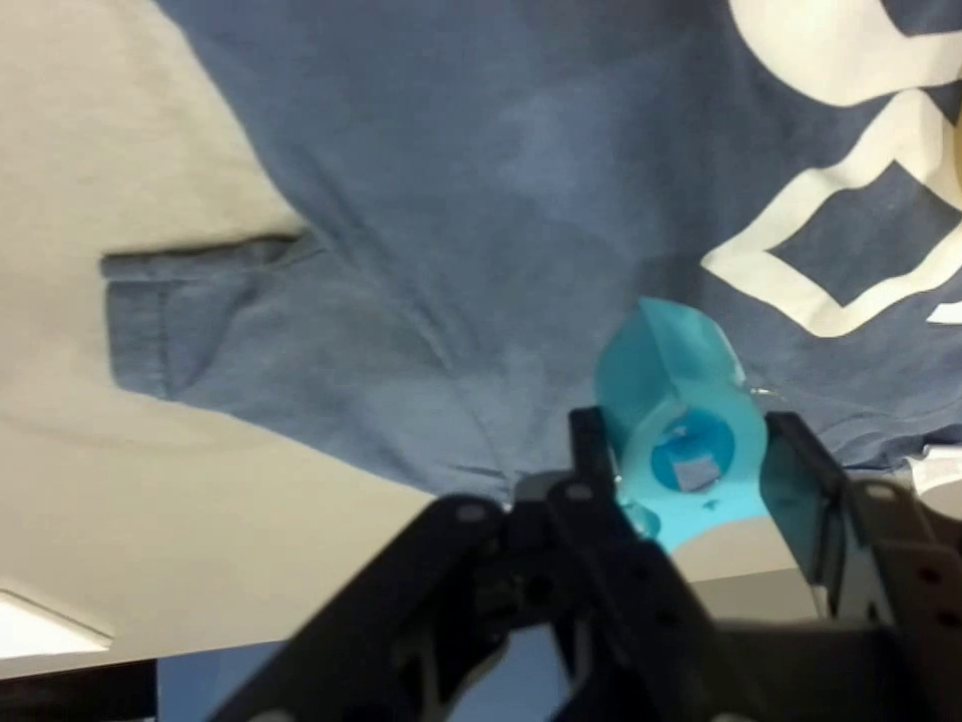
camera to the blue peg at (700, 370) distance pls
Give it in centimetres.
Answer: 15
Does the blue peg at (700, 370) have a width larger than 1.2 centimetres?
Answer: yes
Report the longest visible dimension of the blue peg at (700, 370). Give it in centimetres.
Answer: 5
